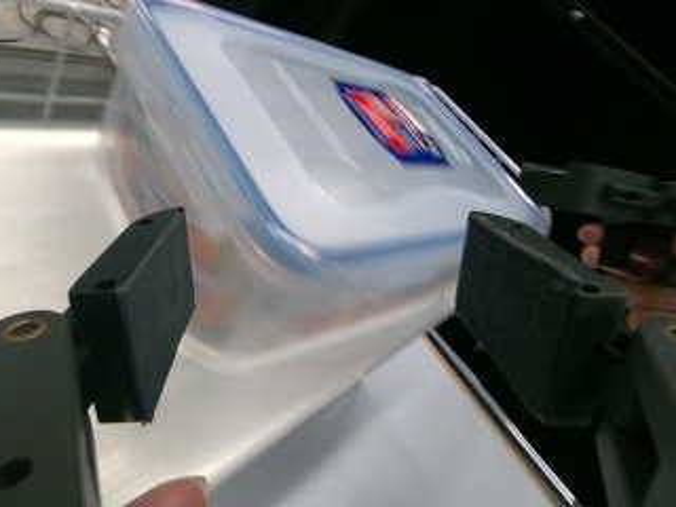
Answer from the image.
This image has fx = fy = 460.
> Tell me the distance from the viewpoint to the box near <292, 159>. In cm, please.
14.0 centimetres.
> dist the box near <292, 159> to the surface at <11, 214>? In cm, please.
32.7 centimetres.
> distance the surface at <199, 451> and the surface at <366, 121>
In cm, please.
26.1 centimetres.
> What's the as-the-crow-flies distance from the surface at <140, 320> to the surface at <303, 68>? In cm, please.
14.2 centimetres.
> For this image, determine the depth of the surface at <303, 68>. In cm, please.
18.7 centimetres.
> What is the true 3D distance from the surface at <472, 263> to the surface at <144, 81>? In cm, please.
11.2 centimetres.
